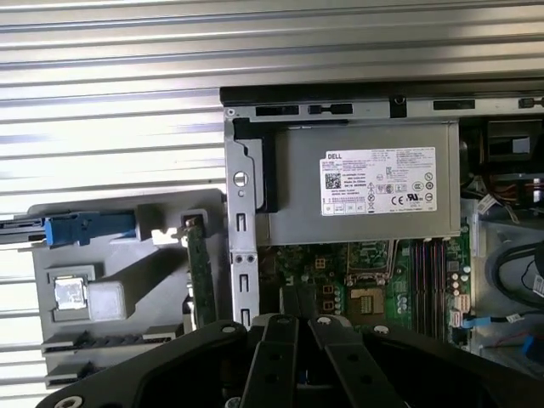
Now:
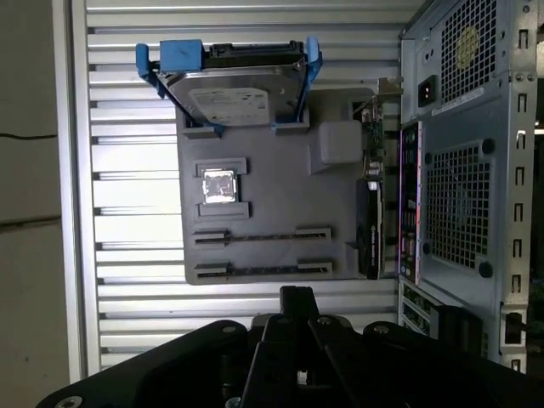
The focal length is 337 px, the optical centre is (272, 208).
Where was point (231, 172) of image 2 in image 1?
[81, 280]
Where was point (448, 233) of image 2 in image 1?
hidden
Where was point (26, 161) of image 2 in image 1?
out of view
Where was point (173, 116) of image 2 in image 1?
hidden
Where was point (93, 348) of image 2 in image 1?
out of view
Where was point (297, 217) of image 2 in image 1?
[149, 318]
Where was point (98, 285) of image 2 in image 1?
out of view
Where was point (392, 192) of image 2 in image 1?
hidden
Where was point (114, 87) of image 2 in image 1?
out of view
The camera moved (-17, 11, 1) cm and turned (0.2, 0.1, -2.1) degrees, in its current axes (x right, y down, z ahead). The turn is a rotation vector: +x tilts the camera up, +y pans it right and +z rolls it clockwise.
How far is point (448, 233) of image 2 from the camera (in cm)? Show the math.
In image 1: hidden, so can't triangulate
Estimated depth ~ 27.1 cm
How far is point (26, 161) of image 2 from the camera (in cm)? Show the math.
In image 1: out of view, so can't triangulate
Estimated depth ~ 115.3 cm
